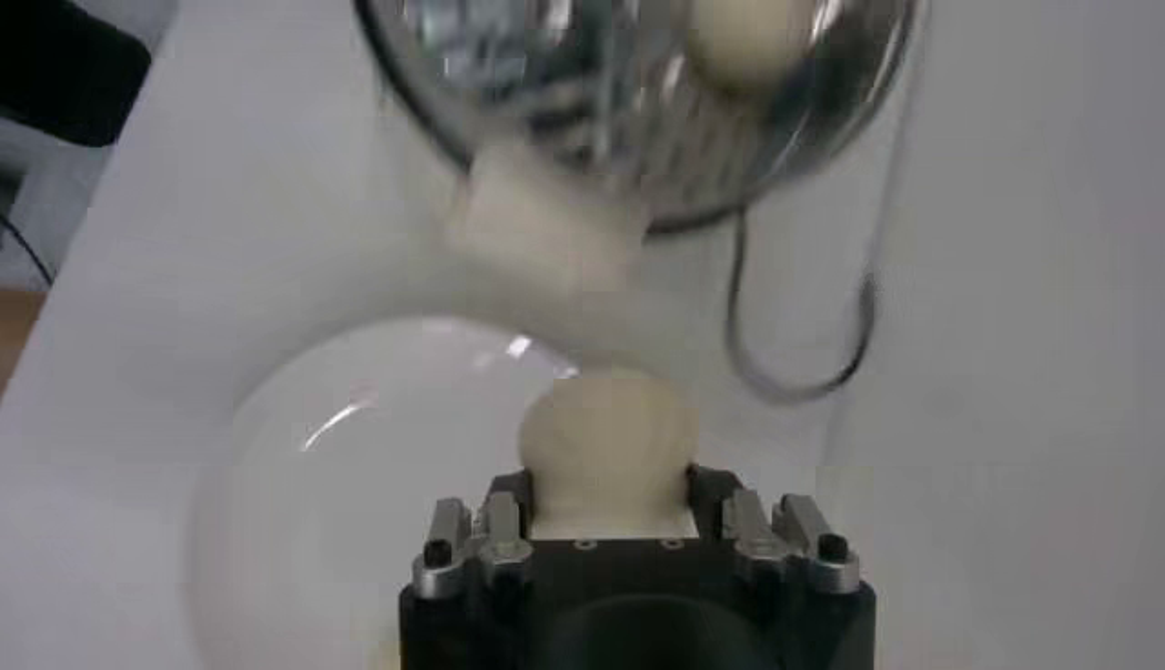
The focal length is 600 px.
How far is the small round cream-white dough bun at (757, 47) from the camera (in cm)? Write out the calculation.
Real size ≈ 6.9 cm
Endpoints: (687, 47), (807, 47)
Size in the image = 807 − 687 = 120 px
Distance = focal length × real size / size in the image = 600 × 6.9 / 120 = 34.5 cm
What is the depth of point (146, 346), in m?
0.39
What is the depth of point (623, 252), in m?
0.28
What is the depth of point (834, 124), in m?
0.32
